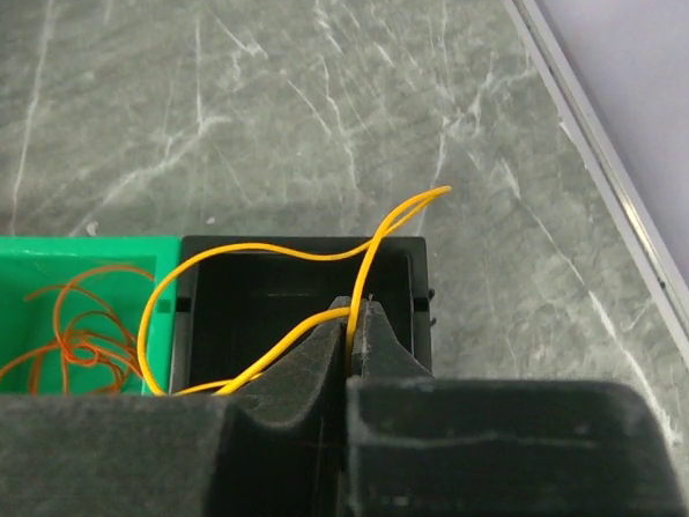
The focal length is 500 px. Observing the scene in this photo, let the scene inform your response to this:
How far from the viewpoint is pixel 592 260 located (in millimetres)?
328

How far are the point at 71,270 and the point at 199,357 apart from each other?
0.274 feet

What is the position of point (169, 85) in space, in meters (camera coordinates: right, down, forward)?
(-0.127, -0.126, 0.372)

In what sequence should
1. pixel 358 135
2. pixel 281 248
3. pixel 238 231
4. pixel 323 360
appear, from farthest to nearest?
pixel 358 135, pixel 238 231, pixel 281 248, pixel 323 360

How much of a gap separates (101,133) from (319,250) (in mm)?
210

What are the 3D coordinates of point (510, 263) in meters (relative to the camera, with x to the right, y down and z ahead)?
(0.111, 0.003, 0.328)

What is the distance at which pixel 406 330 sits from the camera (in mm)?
244

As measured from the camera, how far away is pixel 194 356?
0.779 feet

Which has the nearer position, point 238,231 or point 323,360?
point 323,360

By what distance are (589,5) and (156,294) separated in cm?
38.0

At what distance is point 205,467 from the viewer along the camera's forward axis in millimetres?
32

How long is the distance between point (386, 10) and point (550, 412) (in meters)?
0.42

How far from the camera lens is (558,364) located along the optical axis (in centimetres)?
30.7

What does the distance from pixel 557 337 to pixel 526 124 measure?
157 millimetres

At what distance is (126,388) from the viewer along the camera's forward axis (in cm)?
29.8

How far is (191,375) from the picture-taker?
23.3cm

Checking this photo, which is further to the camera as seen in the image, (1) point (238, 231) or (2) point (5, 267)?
(1) point (238, 231)

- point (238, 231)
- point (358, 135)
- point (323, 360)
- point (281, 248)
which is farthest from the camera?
point (358, 135)

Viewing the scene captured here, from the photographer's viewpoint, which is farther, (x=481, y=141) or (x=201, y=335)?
(x=481, y=141)

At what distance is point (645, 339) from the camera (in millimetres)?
311

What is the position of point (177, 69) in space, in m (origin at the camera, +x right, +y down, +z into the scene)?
(-0.123, -0.139, 0.376)

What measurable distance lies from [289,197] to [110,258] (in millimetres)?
127

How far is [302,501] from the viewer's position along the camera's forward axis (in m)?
0.06
